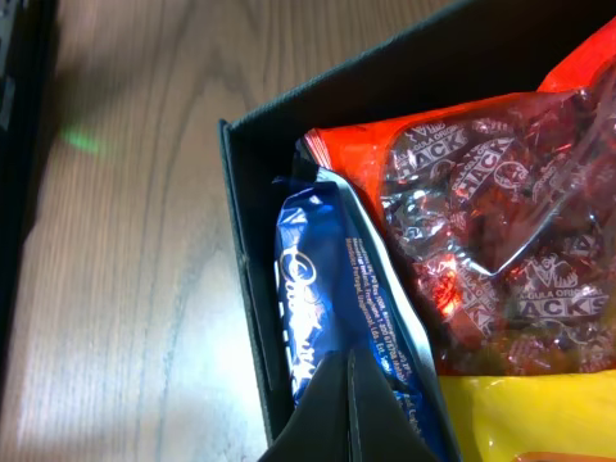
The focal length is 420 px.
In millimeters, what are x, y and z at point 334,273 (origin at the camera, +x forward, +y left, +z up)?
(98, -6, -10)

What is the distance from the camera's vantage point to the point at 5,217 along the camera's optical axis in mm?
304

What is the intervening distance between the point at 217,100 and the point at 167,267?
0.336 feet

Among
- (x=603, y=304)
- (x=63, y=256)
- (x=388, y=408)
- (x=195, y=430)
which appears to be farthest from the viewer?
(x=63, y=256)

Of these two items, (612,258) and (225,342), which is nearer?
(612,258)

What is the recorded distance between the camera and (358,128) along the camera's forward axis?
0.12 m

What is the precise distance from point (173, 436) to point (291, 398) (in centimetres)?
13.6

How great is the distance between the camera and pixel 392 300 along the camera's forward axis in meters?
0.10

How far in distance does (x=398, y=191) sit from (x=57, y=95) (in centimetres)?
33.4

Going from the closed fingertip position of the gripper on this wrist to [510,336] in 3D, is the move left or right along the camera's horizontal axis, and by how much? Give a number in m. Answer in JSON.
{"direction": "right", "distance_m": 0.040}

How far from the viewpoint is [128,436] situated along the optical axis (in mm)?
215

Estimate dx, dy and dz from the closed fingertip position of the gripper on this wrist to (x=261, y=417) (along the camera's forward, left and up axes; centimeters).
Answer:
(8.9, 2.8, -4.7)

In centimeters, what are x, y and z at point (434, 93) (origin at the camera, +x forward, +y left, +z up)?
(12.4, -3.9, 4.2)

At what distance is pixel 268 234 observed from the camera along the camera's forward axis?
0.12 m

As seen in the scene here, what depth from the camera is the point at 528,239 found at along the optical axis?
96mm

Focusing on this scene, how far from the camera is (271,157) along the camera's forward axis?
5.45 inches

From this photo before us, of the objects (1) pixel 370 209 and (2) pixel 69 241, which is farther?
(2) pixel 69 241

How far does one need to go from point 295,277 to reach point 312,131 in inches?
2.09

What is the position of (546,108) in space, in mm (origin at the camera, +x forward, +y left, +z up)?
(102, -62, 32)

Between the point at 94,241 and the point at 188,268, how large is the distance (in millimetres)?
82

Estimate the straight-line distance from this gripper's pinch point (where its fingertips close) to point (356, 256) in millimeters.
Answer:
29

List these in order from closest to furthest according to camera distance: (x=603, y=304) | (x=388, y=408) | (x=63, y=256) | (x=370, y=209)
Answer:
(x=388, y=408) → (x=603, y=304) → (x=370, y=209) → (x=63, y=256)

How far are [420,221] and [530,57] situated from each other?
0.06 meters

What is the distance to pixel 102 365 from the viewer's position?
237mm

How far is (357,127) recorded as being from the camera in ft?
0.41

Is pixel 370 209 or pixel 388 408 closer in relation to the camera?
pixel 388 408

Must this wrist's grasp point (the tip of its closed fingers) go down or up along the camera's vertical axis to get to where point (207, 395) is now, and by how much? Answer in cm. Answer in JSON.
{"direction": "down", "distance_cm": 4.3}
